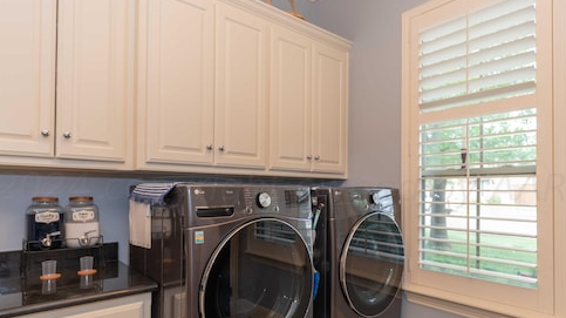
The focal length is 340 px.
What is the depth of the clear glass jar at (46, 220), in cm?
162.1
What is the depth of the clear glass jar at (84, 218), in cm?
171.6
